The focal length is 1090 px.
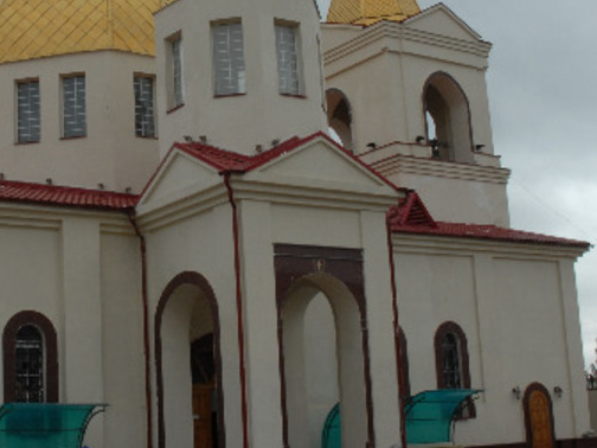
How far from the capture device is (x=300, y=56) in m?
22.9

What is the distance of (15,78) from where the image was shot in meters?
25.0

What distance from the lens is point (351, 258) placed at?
810 inches

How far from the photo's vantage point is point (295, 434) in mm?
21808

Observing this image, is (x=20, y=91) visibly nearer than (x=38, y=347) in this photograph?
No

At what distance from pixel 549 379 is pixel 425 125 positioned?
7143 mm

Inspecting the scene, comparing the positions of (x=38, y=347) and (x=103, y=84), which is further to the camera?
(x=103, y=84)

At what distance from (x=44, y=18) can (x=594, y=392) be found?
62.4ft

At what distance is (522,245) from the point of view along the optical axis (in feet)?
94.9

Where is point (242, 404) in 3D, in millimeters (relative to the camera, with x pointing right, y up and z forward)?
(-960, -3032, 18554)

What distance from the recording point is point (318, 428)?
23.0 meters

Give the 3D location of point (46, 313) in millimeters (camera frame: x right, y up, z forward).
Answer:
(-4871, -1749, 20865)

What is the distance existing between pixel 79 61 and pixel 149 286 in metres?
6.31

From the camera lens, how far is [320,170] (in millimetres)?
20322

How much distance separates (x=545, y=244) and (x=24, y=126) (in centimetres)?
1379

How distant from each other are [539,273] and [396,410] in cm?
1030

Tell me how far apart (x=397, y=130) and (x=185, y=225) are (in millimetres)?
9589

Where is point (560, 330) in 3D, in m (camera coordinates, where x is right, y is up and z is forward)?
(6.68, -2.71, 29.58)

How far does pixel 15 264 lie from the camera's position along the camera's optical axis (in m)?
20.7

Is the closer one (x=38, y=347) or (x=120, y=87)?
(x=38, y=347)

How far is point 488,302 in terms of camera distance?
28.0 metres
